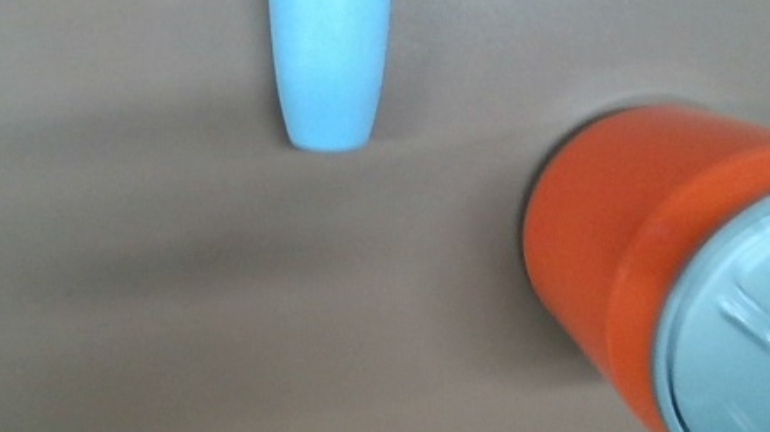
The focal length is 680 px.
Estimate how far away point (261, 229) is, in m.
0.51
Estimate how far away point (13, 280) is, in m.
0.52
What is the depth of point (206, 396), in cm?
54.6
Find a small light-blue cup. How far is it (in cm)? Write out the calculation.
Position in the image: (329, 20)
Opposite edges: (275, 64), (384, 64)
Apparent size = 384 - 275 = 109 px
True size ~ 6.8 cm
Depth = focal length * true size / apparent size = 680 * 6.8 / 109 = 42.4 cm
